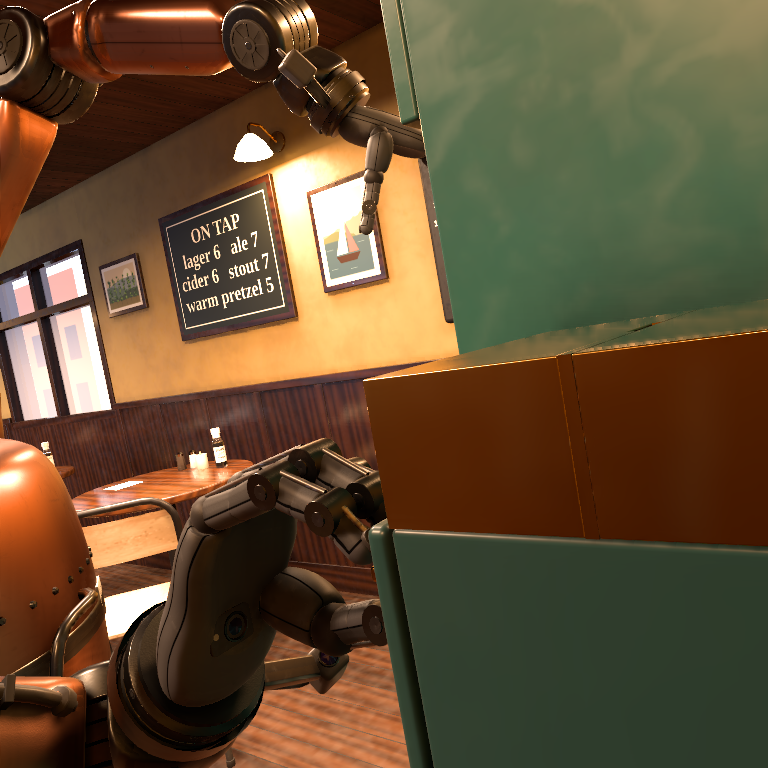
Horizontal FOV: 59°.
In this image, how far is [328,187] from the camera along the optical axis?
285.3cm

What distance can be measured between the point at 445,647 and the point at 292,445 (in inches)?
122.97

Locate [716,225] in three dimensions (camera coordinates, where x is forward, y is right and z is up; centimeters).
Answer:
(23.1, 11.5, 5.5)

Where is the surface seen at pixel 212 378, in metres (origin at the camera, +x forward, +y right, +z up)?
(3.546, -0.906, 0.029)

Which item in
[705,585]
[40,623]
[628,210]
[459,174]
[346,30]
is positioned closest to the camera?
[705,585]

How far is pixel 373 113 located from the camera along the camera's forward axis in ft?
2.05

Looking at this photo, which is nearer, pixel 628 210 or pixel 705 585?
pixel 705 585

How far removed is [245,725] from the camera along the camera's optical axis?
292mm

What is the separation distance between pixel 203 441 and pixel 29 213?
2.06m

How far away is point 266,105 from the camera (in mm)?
3011

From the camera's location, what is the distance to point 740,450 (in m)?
0.12

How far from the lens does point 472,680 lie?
169mm

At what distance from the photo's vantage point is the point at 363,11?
97.78 inches

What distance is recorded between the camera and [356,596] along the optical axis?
311.2cm

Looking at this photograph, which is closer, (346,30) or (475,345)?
(475,345)

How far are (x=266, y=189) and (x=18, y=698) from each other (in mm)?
2984

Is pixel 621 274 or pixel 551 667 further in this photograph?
pixel 621 274

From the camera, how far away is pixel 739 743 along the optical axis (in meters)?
0.13

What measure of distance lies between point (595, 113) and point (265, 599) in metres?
0.22

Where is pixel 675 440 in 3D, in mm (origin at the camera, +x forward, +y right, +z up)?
(130, 56, -11)

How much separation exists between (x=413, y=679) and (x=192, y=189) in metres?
3.52

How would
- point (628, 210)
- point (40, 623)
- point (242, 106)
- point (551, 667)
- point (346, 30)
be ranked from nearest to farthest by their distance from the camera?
point (551, 667) < point (628, 210) < point (40, 623) < point (346, 30) < point (242, 106)

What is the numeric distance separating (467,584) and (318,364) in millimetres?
2940
